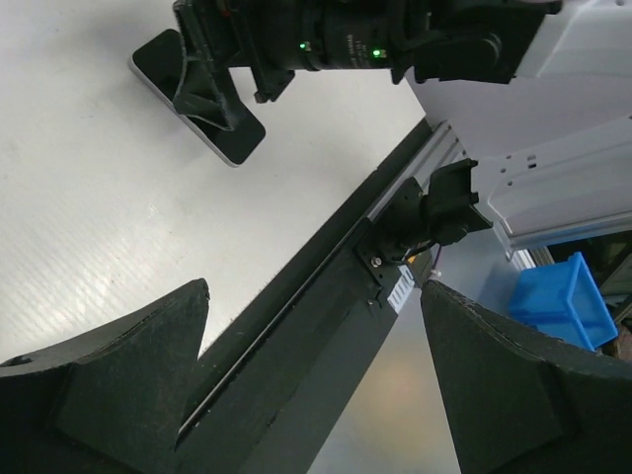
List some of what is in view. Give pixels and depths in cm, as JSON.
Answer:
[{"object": "blue bin", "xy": [563, 296], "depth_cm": 67.6}, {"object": "phone", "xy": [240, 141], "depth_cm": 42.4}]

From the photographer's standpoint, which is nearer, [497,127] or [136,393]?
[136,393]

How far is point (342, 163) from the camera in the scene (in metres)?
0.532

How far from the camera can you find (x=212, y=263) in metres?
0.381

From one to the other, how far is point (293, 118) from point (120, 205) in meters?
0.244

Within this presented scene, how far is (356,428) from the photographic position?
0.451 metres

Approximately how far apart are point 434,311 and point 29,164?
325 millimetres

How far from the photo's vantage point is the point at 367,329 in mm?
491

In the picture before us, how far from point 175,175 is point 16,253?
14.5cm

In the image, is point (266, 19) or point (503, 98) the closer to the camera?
point (266, 19)

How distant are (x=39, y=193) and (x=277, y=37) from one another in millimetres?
221

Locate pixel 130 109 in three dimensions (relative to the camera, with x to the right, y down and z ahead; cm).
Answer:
(-17.5, -12.5, 35.9)

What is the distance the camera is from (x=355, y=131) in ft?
1.849

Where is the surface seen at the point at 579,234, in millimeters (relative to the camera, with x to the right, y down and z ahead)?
(496, -16, 729)

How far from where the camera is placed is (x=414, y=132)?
67.8 centimetres

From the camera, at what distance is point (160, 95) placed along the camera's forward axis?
0.378 metres

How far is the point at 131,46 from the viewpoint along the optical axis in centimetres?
37.2

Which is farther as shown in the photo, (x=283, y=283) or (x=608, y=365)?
(x=283, y=283)
